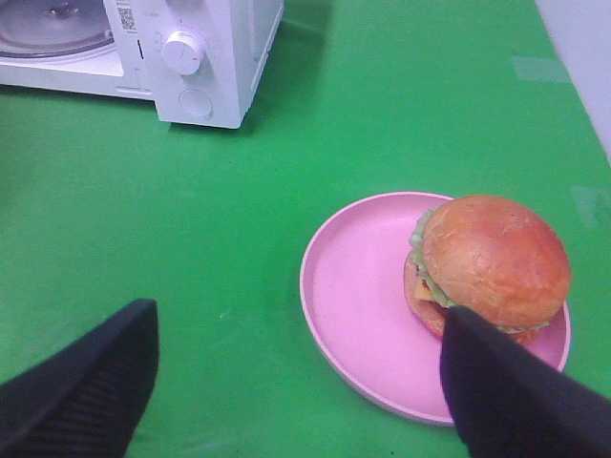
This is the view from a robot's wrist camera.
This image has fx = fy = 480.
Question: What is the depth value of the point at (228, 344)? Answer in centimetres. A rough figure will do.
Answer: About 38 cm

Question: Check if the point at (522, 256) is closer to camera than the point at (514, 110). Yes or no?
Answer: Yes

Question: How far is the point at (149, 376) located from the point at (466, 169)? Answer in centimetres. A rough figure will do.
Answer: About 45 cm

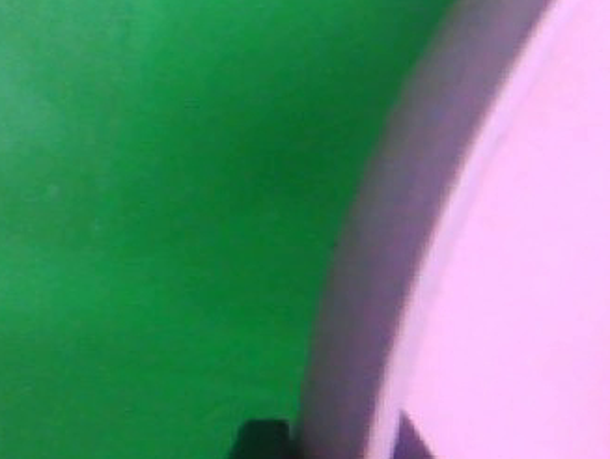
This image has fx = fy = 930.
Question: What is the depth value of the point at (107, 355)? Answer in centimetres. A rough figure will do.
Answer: About 22 cm

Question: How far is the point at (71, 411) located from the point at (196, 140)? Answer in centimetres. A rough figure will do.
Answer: About 7 cm

